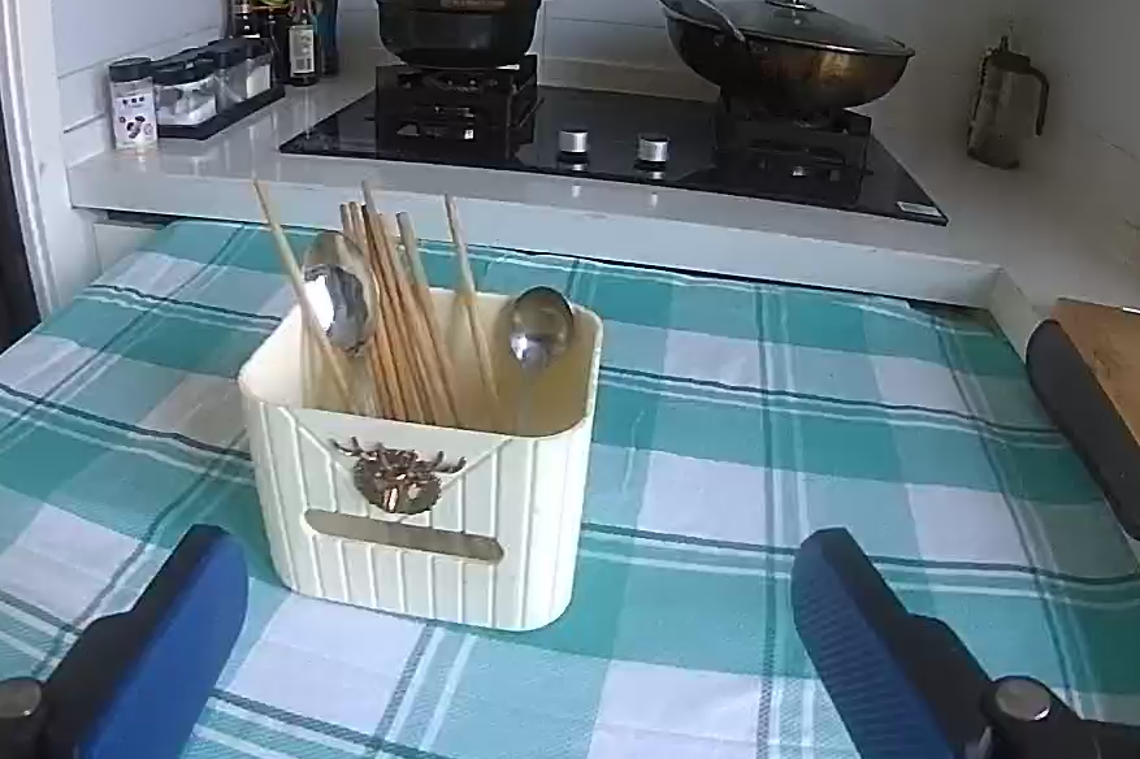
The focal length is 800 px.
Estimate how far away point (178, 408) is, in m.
0.526
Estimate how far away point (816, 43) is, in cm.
78.5
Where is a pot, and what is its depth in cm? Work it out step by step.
Position in the image: (462, 12)
Edge pixels: (378, 9), (537, 9)
Apparent span = 537 - 378 = 159 px
Real span ~ 19.6 cm
Depth = focal length * real span / apparent span = 800 * 19.6 / 159 = 98.6 cm
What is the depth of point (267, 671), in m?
0.341
